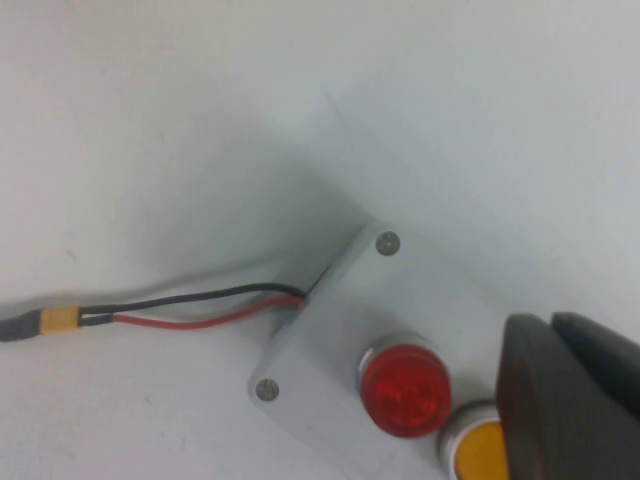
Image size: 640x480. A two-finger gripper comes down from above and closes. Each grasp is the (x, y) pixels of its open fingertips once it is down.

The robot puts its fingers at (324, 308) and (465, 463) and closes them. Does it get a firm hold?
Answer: No

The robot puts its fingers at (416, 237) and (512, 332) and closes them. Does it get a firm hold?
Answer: No

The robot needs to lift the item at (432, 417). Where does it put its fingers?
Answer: [[325, 392], [483, 363]]

